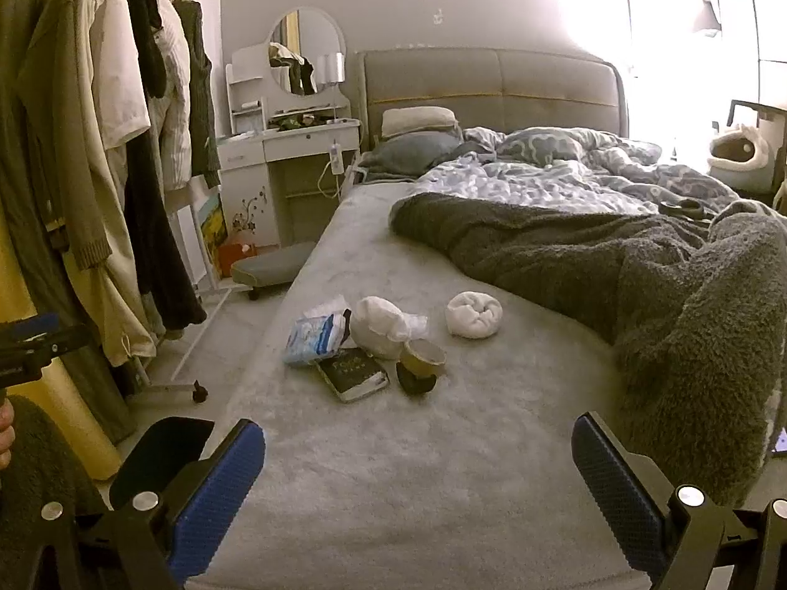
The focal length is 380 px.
**Question:** To centre the clothes rack seen at (125, 168) in view, should the wrist camera pan right or left?
**Answer:** left

**Question:** To move the clothes rack seen at (125, 168) away from the middle of the image, do I slide it left or right?
**Answer:** left

**Question:** If tape were laid horizontally from the left edge of the picture, which would it reach only using more tape, the dark book seen at (352, 374) or the rolled white wad seen at (473, 313)?
**Answer:** the rolled white wad

**Question:** With the camera looking straight north, which compass direction, west or east, leads from the rolled white wad seen at (473, 313) toward the blue-white tissue pack seen at (313, 337)?
**Answer:** west

